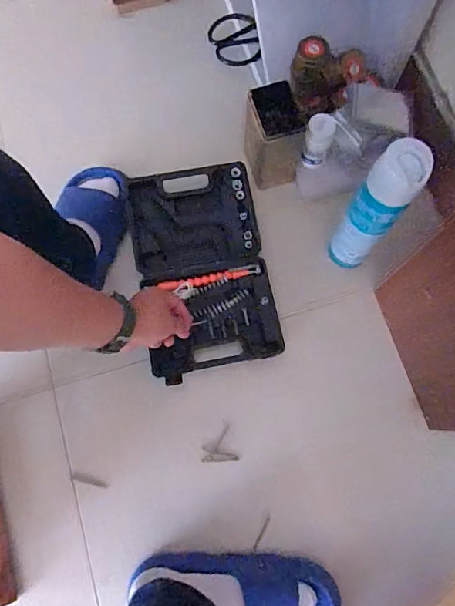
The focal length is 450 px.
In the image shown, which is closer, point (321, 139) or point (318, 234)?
point (321, 139)

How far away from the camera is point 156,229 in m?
0.744

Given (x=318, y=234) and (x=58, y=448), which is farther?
(x=318, y=234)

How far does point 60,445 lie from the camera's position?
27.70 inches

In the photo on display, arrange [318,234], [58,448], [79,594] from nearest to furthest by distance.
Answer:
[79,594], [58,448], [318,234]

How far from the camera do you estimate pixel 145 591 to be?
1.848ft

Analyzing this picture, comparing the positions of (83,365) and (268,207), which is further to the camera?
(268,207)

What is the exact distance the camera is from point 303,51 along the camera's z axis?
691mm

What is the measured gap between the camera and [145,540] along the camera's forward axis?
684mm

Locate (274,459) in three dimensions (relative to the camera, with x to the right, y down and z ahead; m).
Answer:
(0.077, 0.252, 0.725)

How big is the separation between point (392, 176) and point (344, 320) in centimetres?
28.4

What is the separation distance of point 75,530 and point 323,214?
0.644 m

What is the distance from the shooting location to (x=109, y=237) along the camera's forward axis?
28.80 inches

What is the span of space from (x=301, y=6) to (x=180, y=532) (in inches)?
32.42

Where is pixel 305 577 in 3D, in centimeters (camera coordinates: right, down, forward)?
(10.7, 37.5, 61.2)

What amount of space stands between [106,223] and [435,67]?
566mm

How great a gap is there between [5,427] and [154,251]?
36.2 cm

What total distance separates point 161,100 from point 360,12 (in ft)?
1.293

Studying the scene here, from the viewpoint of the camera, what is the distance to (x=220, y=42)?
2.744ft

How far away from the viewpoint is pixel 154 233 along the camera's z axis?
0.743 metres

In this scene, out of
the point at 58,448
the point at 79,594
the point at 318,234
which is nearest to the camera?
the point at 79,594

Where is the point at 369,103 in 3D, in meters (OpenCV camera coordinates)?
(0.233, -0.326, 0.734)

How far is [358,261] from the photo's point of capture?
2.367 feet
